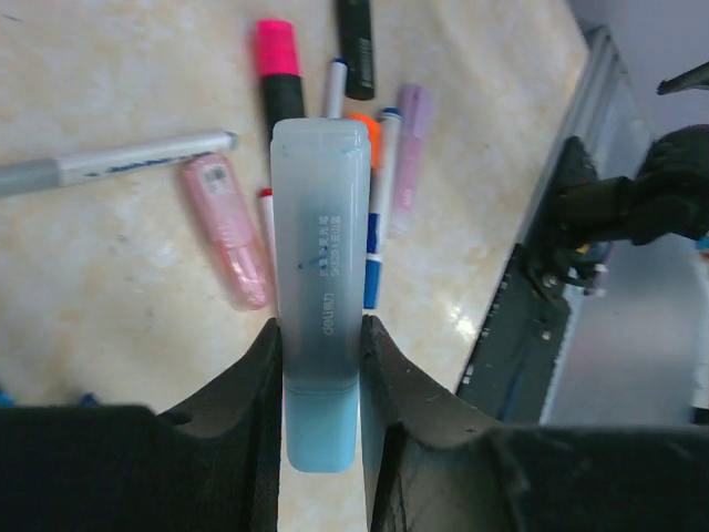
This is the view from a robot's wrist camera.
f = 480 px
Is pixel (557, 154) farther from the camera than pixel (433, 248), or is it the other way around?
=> Pixel (557, 154)
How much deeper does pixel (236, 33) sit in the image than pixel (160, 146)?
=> Approx. 46 millimeters
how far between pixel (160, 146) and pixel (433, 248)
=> Approx. 223 millimeters
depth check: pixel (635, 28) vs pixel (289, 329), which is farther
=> Pixel (635, 28)
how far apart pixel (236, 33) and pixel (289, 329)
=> Approx. 218 millimeters
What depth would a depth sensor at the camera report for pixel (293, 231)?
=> Approx. 114 millimeters
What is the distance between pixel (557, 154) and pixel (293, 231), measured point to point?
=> Approx. 500 millimeters
